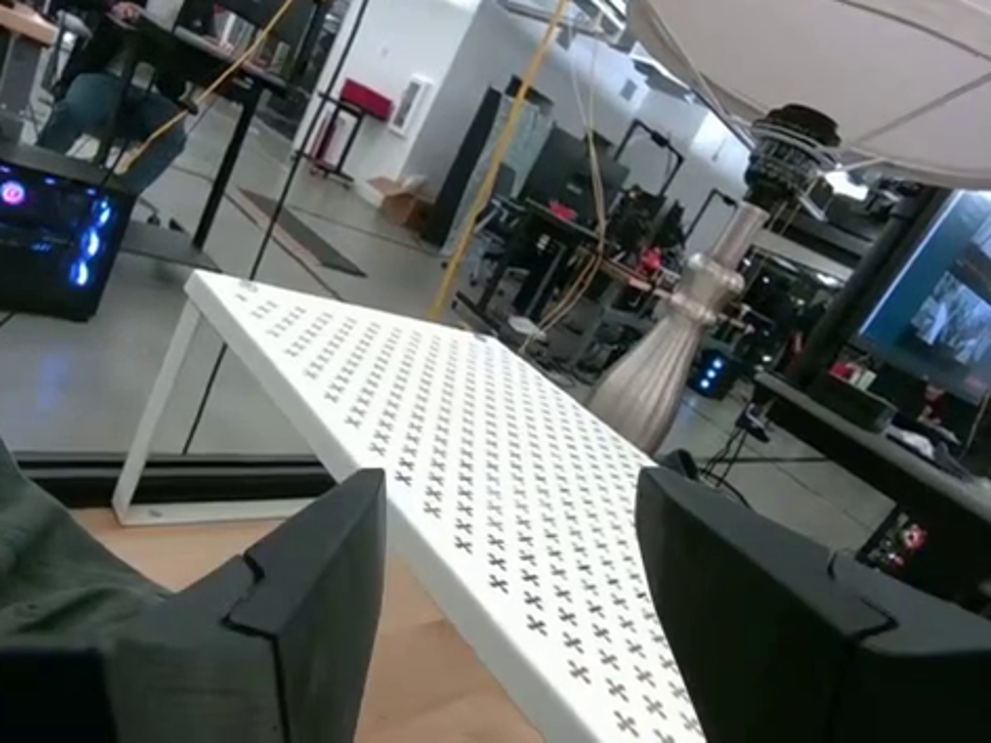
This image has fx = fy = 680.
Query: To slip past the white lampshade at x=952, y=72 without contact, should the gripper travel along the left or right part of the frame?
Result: left
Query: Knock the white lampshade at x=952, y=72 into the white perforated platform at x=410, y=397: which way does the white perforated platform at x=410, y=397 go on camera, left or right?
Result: left
